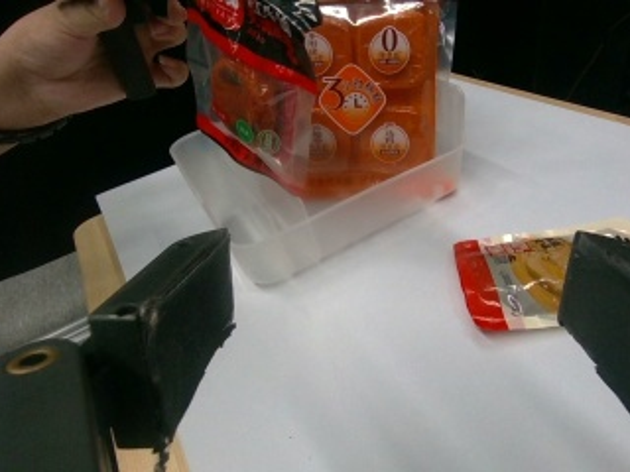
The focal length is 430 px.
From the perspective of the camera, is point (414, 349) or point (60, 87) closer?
point (414, 349)

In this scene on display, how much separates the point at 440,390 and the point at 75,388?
22.8 centimetres

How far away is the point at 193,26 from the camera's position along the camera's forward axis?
29.4 centimetres

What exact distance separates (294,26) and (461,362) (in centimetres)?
22.0

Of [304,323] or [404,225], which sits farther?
[404,225]

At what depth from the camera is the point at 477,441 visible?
0.22m

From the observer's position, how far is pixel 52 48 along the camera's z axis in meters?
0.31

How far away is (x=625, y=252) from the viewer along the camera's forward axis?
0.246ft

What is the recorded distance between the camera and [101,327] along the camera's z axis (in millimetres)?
64

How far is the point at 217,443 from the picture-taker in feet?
0.84

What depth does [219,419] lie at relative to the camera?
26.7 centimetres

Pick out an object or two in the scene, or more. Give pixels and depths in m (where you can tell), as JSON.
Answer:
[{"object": "clear plastic bin", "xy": [262, 221]}, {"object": "red packet", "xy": [247, 79], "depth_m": 0.275}]

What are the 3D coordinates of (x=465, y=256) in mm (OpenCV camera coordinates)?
(112, 15, 309)

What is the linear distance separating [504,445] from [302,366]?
0.13 metres

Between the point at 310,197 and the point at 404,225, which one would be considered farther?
the point at 310,197

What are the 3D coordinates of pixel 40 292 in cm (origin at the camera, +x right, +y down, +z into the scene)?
(-94.2, 19.4, 155.4)

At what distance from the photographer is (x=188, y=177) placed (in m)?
0.37

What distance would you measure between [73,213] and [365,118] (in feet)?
3.50
